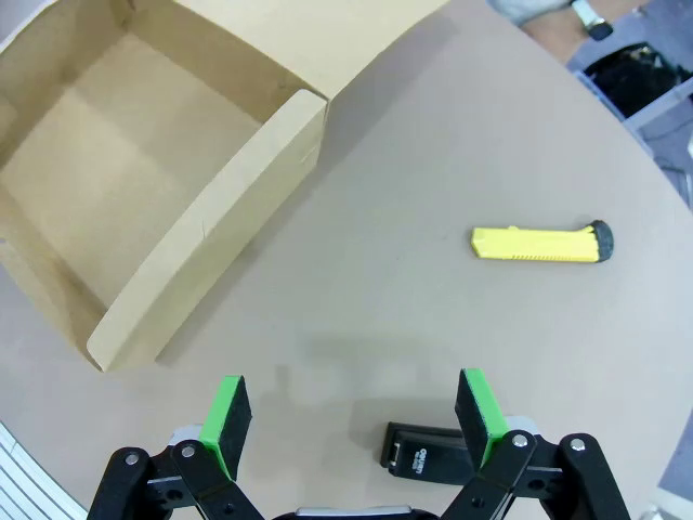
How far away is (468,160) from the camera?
0.972 ft

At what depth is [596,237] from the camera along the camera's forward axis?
0.29 metres

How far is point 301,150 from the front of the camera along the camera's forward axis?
8.48 inches

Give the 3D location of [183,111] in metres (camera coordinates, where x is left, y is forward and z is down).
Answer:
(0.127, 0.270, -0.121)

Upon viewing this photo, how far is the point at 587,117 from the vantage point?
12.91 inches

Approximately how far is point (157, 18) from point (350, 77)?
164mm

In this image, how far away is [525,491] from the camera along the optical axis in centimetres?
8.6

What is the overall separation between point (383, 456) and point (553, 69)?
0.39 m

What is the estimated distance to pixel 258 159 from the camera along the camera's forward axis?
0.18 metres

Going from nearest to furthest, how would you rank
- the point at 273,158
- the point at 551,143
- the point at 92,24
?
the point at 273,158 < the point at 92,24 < the point at 551,143

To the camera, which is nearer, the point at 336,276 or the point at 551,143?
the point at 336,276

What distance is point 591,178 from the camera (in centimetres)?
31.5

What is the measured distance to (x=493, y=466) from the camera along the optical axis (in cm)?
8.4

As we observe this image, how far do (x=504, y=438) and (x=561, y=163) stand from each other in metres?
0.30

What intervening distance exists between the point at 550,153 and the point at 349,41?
21.4 centimetres

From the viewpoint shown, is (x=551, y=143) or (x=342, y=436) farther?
(x=551, y=143)

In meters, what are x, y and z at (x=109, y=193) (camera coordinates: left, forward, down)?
(0.177, 0.252, -0.055)

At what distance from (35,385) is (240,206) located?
222mm

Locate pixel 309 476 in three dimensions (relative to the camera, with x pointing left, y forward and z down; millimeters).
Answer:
(26, 244, 144)

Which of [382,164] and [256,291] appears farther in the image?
[382,164]

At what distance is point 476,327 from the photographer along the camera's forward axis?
0.28 meters

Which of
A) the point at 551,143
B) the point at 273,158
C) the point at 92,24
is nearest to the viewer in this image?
the point at 273,158

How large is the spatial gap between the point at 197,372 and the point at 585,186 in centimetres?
35.8
